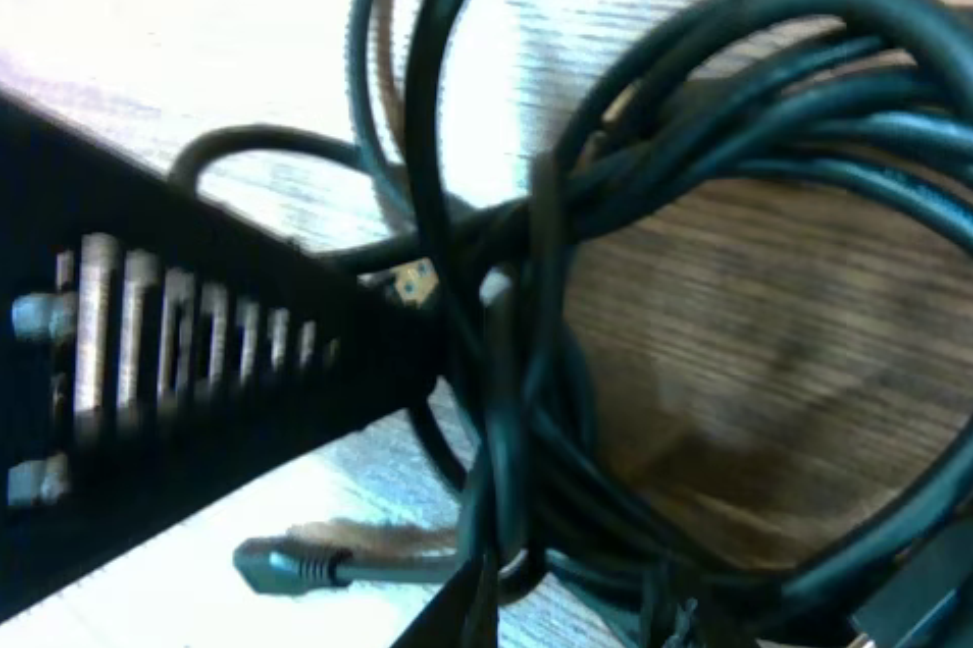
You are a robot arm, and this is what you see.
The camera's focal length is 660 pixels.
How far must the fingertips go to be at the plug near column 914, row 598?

4.6 centimetres

